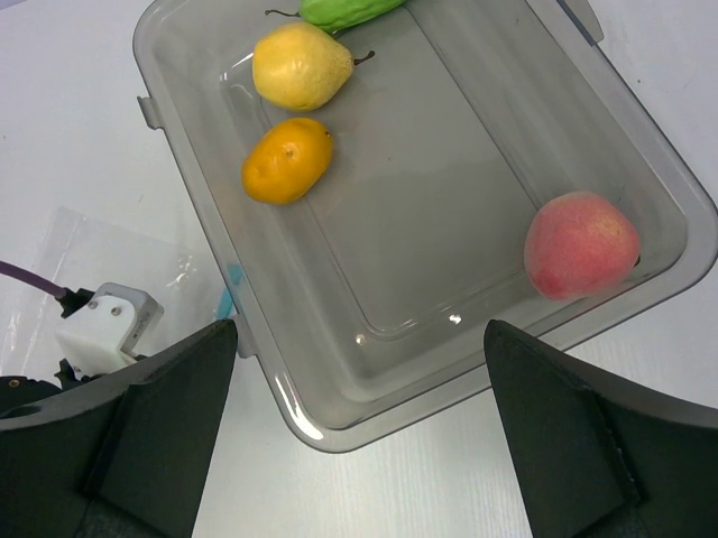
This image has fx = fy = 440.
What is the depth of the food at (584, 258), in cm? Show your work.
Physical size ≈ 7.0 cm
Opposite edges: (555, 200), (601, 291)
Size in the image = sqrt((601 - 555)^2 + (291 - 200)^2) = 102 px
Depth = focal length * physical size / size in the image = 440 * 7.0 / 102 = 30.2 cm
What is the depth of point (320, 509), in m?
0.384
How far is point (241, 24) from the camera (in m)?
0.432
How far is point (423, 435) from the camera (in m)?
0.370
